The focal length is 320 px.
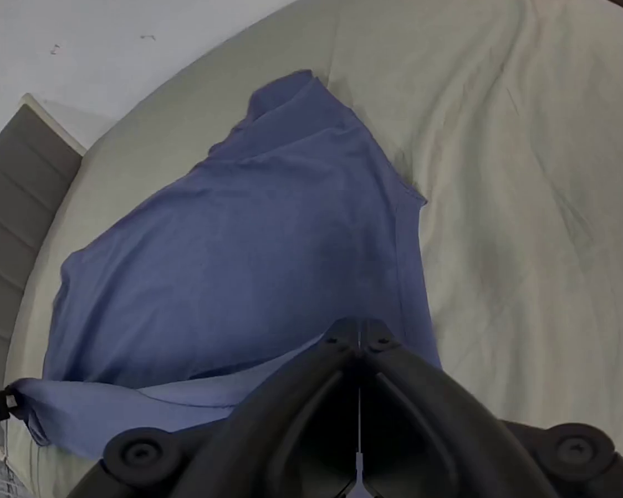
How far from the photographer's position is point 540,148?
19.5 centimetres

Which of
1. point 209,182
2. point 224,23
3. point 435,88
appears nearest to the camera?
point 435,88

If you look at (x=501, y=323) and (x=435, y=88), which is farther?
(x=435, y=88)

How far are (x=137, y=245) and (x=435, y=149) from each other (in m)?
0.384

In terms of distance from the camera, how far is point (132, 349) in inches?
12.19

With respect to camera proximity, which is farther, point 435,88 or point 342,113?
point 342,113

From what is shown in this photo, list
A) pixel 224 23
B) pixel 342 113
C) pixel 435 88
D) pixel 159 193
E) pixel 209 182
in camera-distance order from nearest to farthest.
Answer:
1. pixel 435 88
2. pixel 342 113
3. pixel 209 182
4. pixel 159 193
5. pixel 224 23

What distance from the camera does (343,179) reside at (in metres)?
0.276

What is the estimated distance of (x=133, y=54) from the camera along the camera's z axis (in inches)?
32.21

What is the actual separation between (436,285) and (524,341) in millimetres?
69

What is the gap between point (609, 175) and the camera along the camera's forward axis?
0.512 ft

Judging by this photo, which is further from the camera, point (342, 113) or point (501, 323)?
point (342, 113)

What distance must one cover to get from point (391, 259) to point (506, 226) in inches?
3.37

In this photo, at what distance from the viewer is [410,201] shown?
232mm

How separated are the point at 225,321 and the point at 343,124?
0.224 m

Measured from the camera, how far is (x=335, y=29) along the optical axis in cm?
46.8

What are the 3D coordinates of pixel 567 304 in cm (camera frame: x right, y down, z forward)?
(15.1, 4.2, 14.8)

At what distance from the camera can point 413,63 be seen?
12.41 inches

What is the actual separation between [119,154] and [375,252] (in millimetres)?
779

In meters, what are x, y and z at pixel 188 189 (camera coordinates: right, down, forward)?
(-0.160, -0.071, 0.385)

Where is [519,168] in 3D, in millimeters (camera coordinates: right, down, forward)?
(158, -57, 199)

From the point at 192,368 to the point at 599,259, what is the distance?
32.6 cm

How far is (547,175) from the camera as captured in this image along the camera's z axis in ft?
0.604
